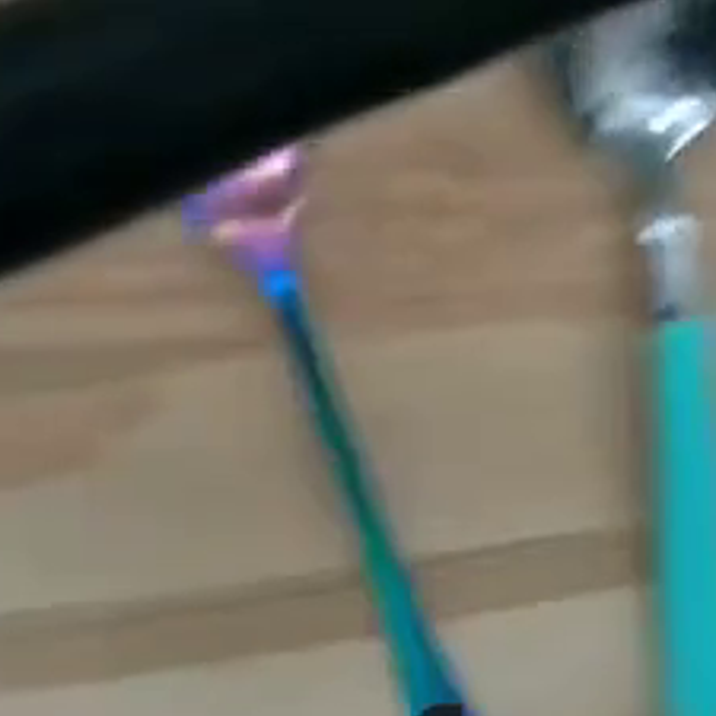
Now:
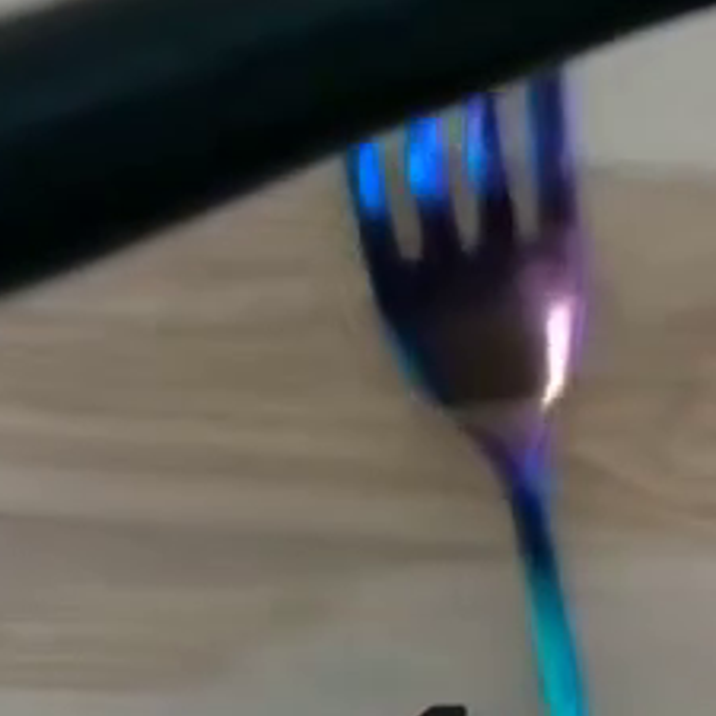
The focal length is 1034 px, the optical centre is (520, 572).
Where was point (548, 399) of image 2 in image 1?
[288, 224]
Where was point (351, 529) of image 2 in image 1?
[160, 339]
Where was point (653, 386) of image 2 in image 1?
[358, 209]
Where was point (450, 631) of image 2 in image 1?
[245, 410]
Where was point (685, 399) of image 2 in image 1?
[383, 216]
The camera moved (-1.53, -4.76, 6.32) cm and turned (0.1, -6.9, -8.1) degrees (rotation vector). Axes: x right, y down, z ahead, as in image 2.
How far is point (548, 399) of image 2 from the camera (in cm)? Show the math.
Match in image 1: (288, 224)
Lens distortion: small
Corrected for the turn = (288, 224) rotated by (-0.1, 6.9, 8.1) degrees = (466, 212)
Disparity in y = 212 - 399 = -187 px
Pixels from centre = 212 - 572 = -360 px
Depth = (focal length · move down - pixels from centre · move ahead) / disparity = (1034 · (-4.76) - (-360) · 6.32) / (-187) = (-4921.84 - (-2275.2)) / (-187) = -2646.64 / (-187) = 14.2 cm
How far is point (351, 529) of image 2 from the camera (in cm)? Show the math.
Match in image 1: (160, 339)
Lens distortion: small
Corrected for the turn = (160, 339) rotated by (-0.1, 6.9, 8.1) degrees = (329, 310)
Disparity in y = 310 - 529 = -219 px
Pixels from centre = 310 - 572 = -262 px
Depth = (focal length · move down - pixels from centre · move ahead) / disparity = (1034 · (-4.76) - (-262) · 6.32) / (-219) = (-4921.84 - (-1655.84)) / (-219) = -3266 / (-219) = 14.9 cm
